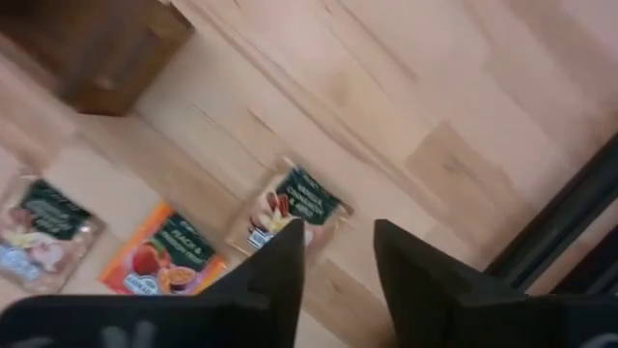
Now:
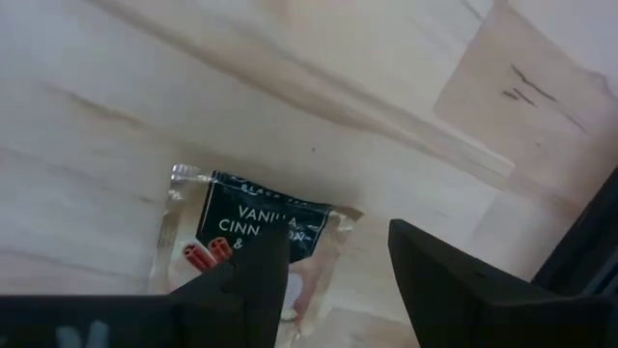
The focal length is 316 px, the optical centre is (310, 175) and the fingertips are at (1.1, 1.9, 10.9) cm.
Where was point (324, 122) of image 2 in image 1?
[348, 155]
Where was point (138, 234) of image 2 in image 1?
[252, 177]
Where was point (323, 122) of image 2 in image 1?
[348, 155]
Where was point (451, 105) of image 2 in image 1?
[414, 164]
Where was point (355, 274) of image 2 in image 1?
[343, 246]
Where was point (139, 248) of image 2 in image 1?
[250, 183]
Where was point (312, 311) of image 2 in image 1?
[313, 259]
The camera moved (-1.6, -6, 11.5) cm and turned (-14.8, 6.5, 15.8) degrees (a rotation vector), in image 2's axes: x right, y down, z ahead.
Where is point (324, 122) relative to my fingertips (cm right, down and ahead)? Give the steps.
Match in image 1: (348, 155)
Lens distortion: small
Without the rotation = (348, 155) rotated by (14.8, -6.5, -15.8) degrees = (294, 66)
Shift in y = 66 - 122 = -56 px
Pixels from centre = 66 - 175 = -109 px
Depth = (focal length * move down - pixels from centre * move ahead) / shift = (316 * (-6) - (-109) * 11.5) / (-56) = (-1896 - (-1253.5)) / (-56) = -642.5 / (-56) = 11.5 cm
Right of the camera = (x - centre x) * depth / focal length = (324 - 310) * 11.5 / 316 = 0.5 cm
Down from the camera = (y - centre y) * depth / focal length = (122 - 175) * 11.5 / 316 = -1.9 cm
From the fingertips = (right, down, depth) - fingertips = (0.5, -1.9, 11.5) - (1.1, 1.9, 10.9) = (-0.6, -3.8, 0.6) cm
Would closing now pinch that exact spot? no
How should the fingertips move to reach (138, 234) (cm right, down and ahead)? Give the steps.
Match in image 1: (252, 177)
Lens distortion: small
Without the rotation = (252, 177) rotated by (14.8, -6.5, -15.8) degrees = (204, 116)
Shift in y = 116 - 234 = -118 px
Pixels from centre = 116 - 175 = -59 px
Depth = (focal length * move down - pixels from centre * move ahead) / shift = (316 * (-6) - (-59) * 11.5) / (-118) = (-1896 - (-678.5)) / (-118) = -1217.5 / (-118) = 10.3 cm
Right of the camera = (x - centre x) * depth / focal length = (138 - 310) * 10.3 / 316 = -5.6 cm
Down from the camera = (y - centre y) * depth / focal length = (234 - 175) * 10.3 / 316 = 1.9 cm
From the fingertips = (right, down, depth) - fingertips = (-5.6, 1.9, 10.3) - (1.1, 1.9, 10.9) = (-6.7, 0.0, -0.6) cm
Would closing now pinch that exact spot? no
